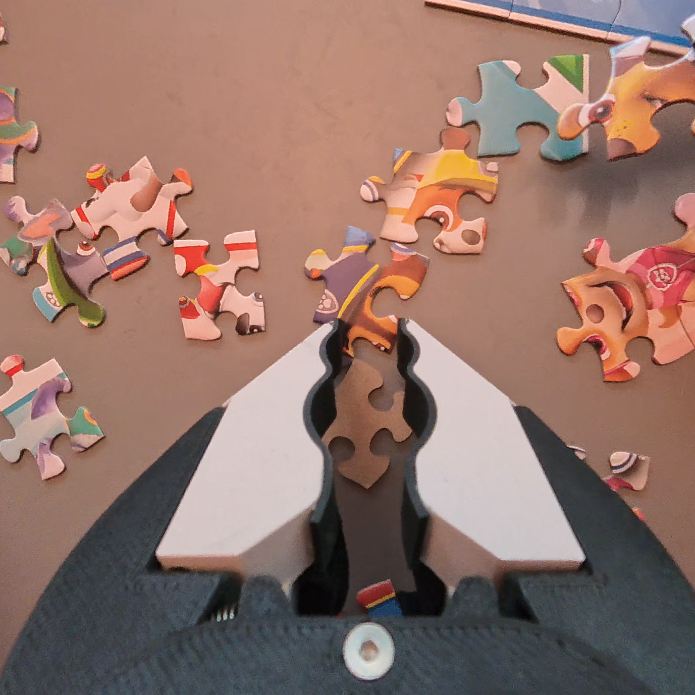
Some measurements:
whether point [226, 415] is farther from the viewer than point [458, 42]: no
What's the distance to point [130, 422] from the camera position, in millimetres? It's about 168 millimetres away.
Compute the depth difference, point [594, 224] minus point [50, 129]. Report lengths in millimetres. Something like -33 millimetres.
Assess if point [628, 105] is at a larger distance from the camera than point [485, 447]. yes
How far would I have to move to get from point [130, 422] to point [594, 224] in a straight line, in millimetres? About 193 millimetres apart.
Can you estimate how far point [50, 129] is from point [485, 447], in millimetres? About 207 millimetres, straight-line.
